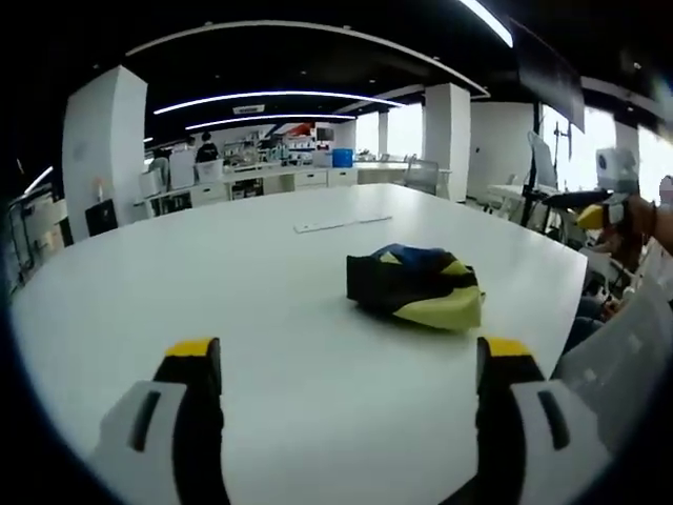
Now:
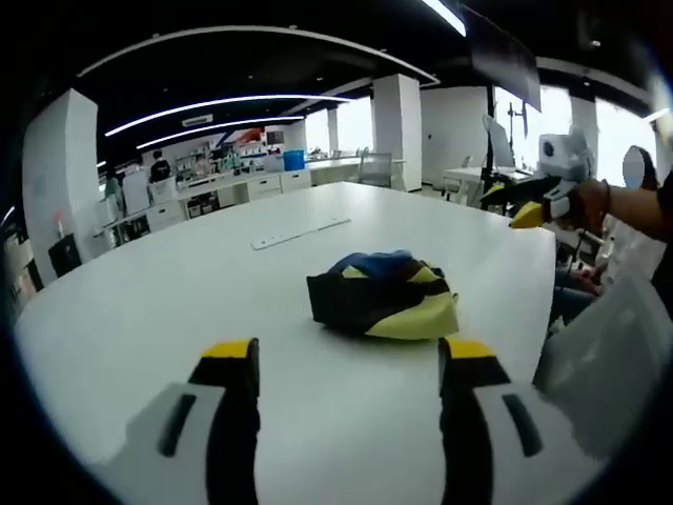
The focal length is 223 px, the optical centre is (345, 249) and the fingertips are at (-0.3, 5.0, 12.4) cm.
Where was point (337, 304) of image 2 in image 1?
[371, 284]
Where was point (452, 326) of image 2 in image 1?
[476, 320]
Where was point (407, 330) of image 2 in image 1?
[434, 317]
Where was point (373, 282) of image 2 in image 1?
[407, 269]
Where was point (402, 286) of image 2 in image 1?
[434, 276]
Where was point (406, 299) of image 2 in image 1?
[436, 289]
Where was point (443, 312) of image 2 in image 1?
[469, 305]
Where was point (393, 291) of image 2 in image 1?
[426, 280]
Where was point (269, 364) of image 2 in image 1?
[293, 340]
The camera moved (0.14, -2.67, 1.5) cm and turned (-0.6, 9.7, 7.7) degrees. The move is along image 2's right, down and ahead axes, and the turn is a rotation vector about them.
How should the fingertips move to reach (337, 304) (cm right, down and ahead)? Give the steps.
Same point in image 1: (371, 284)
Lens distortion: small
Without the rotation = (371, 284) rotated by (0.6, -9.7, -7.7) degrees = (337, 280)
Shift in y = 280 - 304 = -24 px
Pixels from centre = 280 - 249 = 31 px
Depth = (focal length · move down - pixels from centre · move ahead) / shift = (223 · (-2.67) - 31 · 1.5) / (-24) = (-595.41 - 46.5) / (-24) = -641.91 / (-24) = 26.7 cm
Right of the camera = (x - centre x) · depth / focal length = (337 - 345) · 26.7 / 223 = -1.0 cm
Down from the camera = (y - centre y) · depth / focal length = (304 - 249) · 26.7 / 223 = 6.6 cm
From the fingertips = (right, down, depth) - fingertips = (-1.0, 6.6, 26.7) - (-0.3, 5.0, 12.4) = (-0.7, 1.6, 14.3) cm
Between the fingers? no
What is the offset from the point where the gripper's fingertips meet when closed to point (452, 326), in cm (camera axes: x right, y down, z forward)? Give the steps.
Same point in image 1: (476, 320)
Lens distortion: large, but it mostly cancels out here
Without the rotation = (476, 320) rotated by (0.6, -9.7, -7.7) degrees = (436, 298)
Shift in y = 298 - 326 = -28 px
Pixels from centre = 298 - 249 = 49 px
Depth = (focal length · move down - pixels from centre · move ahead) / shift = (223 · (-2.67) - 49 · 1.5) / (-28) = (-595.41 - 73.5) / (-28) = -668.91 / (-28) = 23.9 cm
Right of the camera ≈ 13.1 cm
Down from the camera ≈ 9.5 cm
From the fingertips = (right, down, depth) - fingertips = (13.1, 9.5, 23.9) - (-0.3, 5.0, 12.4) = (13.4, 4.5, 11.5) cm
Between the fingers? no
